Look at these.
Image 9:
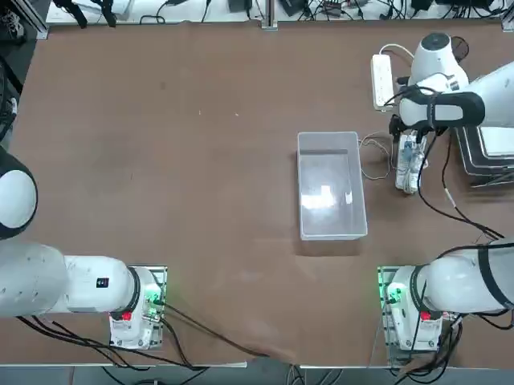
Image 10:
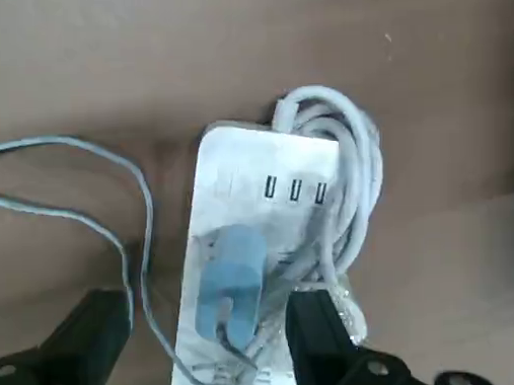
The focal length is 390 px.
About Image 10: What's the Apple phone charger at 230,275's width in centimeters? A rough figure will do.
3 cm
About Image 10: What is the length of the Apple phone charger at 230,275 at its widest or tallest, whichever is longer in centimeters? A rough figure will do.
6 cm
